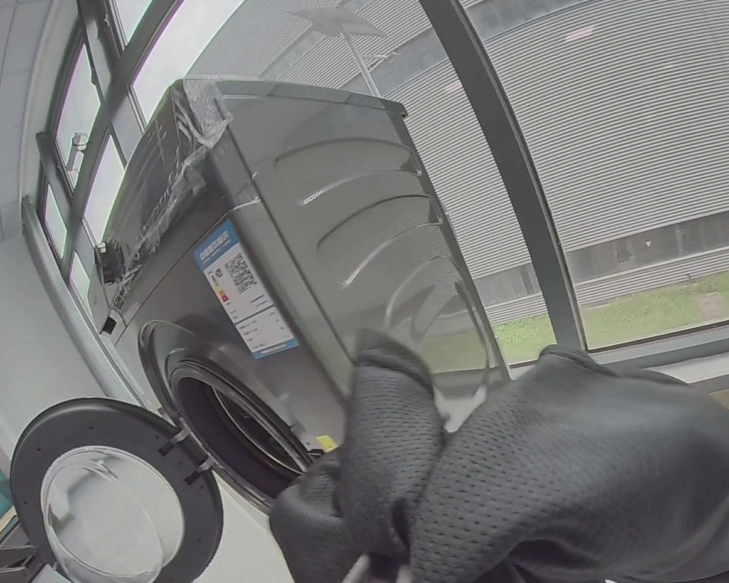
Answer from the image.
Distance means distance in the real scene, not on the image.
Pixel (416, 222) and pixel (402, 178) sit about 6.7 centimeters from each other.
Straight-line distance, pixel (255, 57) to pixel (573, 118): 104.1 centimeters.
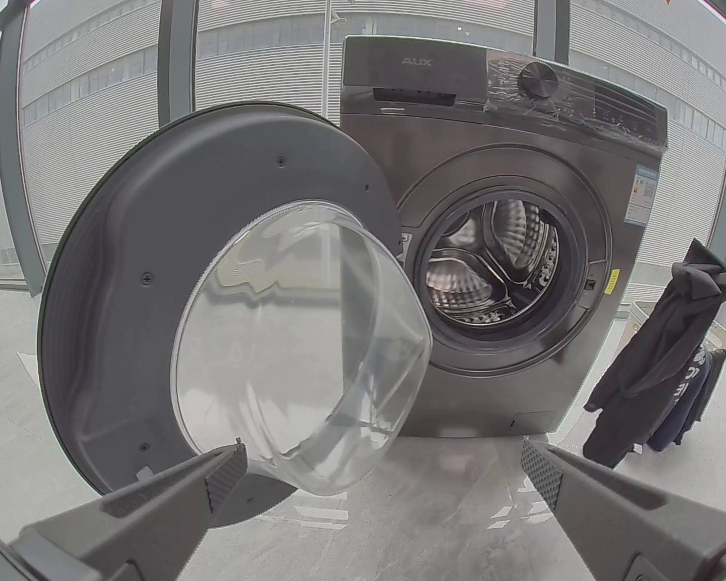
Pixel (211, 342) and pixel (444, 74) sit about 44.3 centimeters from each other.
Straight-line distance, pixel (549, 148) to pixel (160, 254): 51.6 centimeters.
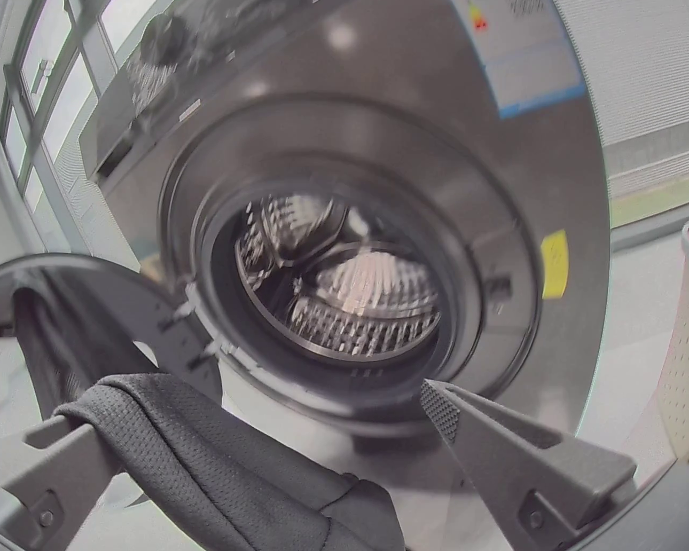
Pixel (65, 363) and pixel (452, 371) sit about 47.7 centimeters from each other.
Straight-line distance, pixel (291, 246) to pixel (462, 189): 49.6 centimeters.
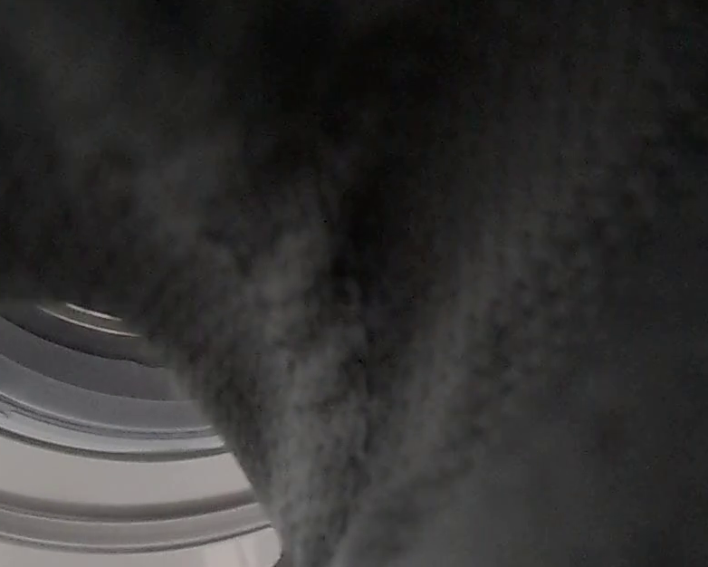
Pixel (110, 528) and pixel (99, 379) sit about 7.9 centimeters from each other.
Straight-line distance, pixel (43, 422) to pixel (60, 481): 3.9 centimeters.
